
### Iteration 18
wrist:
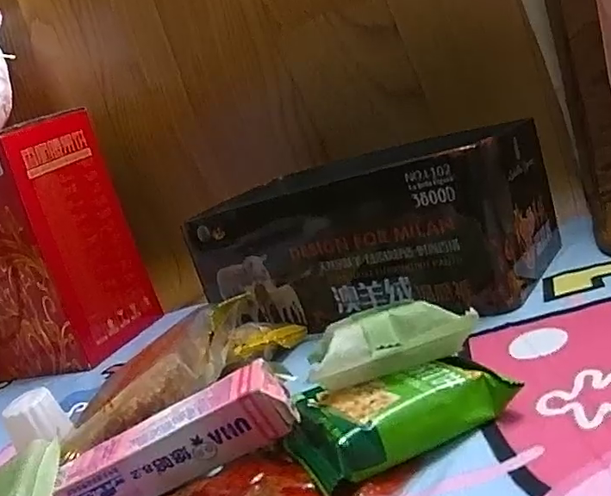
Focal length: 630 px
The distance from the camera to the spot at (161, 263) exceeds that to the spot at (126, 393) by 30 cm.
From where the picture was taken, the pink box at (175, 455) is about 23 cm away.
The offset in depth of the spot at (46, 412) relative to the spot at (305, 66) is -18 cm.

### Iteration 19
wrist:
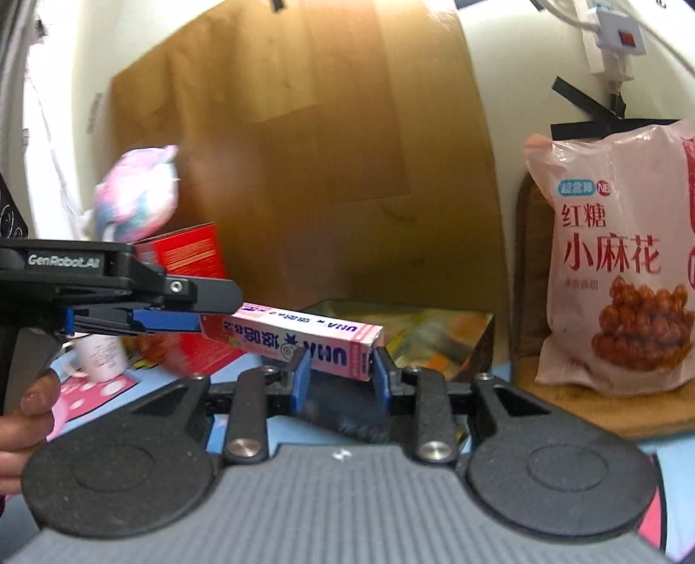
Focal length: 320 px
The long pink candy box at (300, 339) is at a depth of 15 cm.

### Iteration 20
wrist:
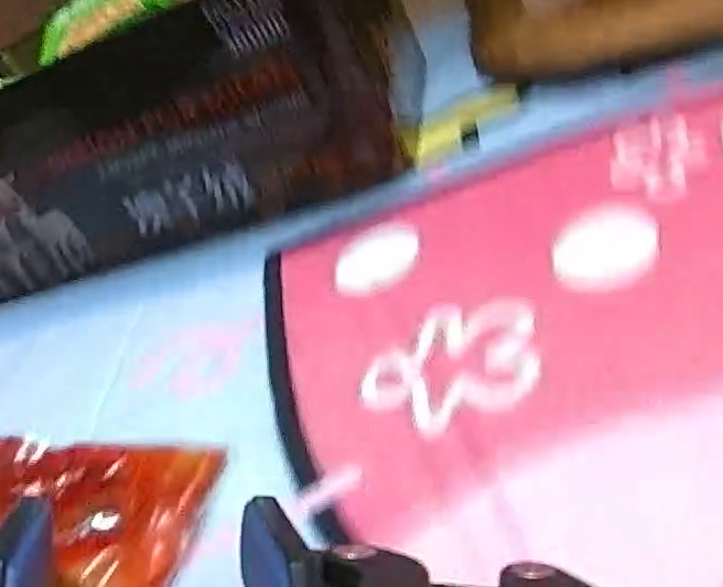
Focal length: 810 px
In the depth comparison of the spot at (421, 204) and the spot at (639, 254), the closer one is the spot at (639, 254).

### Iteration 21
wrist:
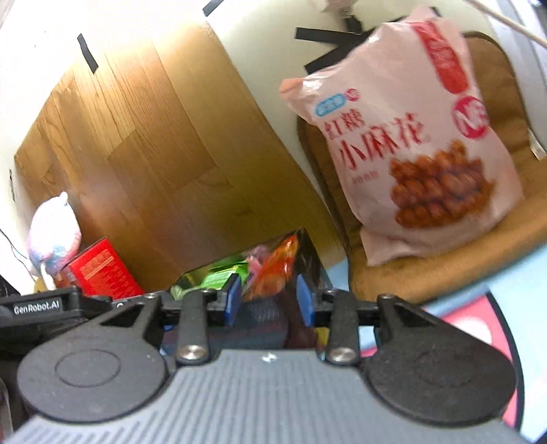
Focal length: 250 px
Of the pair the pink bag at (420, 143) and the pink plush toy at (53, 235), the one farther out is the pink plush toy.
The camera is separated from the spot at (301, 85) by 27 cm.
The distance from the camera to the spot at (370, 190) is 25 cm.
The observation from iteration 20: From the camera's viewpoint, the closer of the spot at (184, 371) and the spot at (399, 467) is the spot at (399, 467).
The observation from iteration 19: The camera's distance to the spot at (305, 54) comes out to 31 cm.
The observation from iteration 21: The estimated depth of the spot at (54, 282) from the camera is 36 cm.
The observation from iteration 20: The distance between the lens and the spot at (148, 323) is 26 cm.
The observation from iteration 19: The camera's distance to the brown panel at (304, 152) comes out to 35 cm.
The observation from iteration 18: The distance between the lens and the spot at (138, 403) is 26 cm.
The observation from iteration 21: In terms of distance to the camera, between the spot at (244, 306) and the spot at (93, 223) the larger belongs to the spot at (93, 223).
